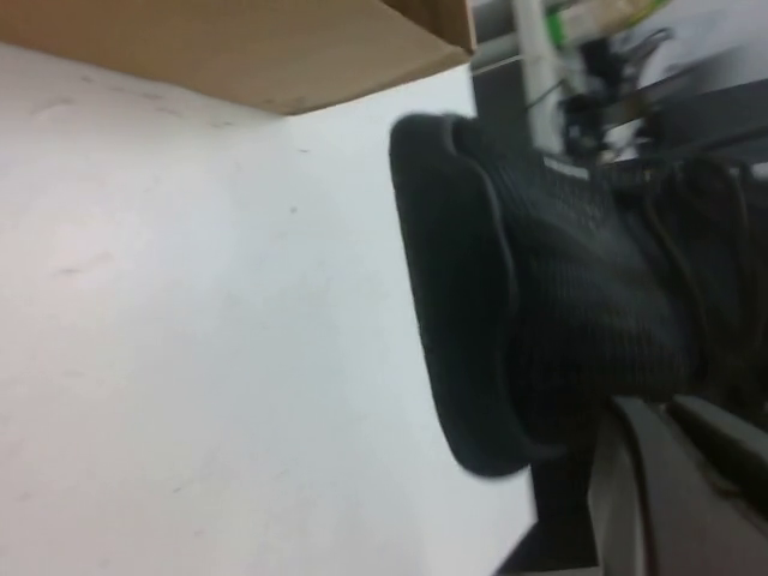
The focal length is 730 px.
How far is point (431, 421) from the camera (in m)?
0.597
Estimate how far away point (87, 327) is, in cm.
30.2
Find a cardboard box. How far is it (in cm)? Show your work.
Pixel: (300, 54)
Endpoints: (66, 57), (468, 57)
Size in the image = 468 - 66 = 402 px
Real size ~ 20.1 cm
Depth = focal length * real size / size in the image = 730 * 20.1 / 402 = 36.5 cm
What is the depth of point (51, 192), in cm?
29.7
